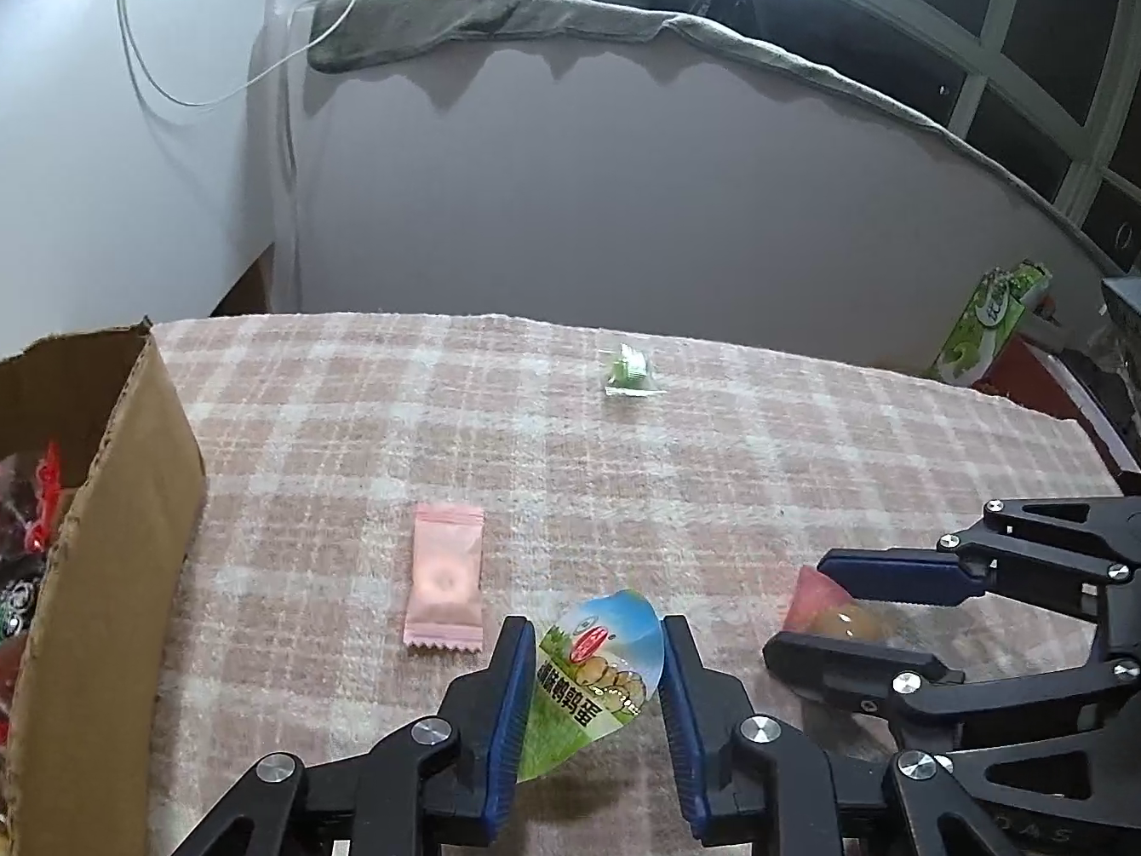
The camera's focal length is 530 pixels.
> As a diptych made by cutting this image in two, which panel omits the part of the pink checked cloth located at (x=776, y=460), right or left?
left
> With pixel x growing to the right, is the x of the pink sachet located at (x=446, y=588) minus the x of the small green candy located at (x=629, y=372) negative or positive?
negative
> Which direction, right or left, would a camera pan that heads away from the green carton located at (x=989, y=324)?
left
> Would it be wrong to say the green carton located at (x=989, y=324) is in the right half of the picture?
no
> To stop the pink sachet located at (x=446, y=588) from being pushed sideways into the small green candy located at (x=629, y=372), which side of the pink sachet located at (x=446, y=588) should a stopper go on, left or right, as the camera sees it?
right
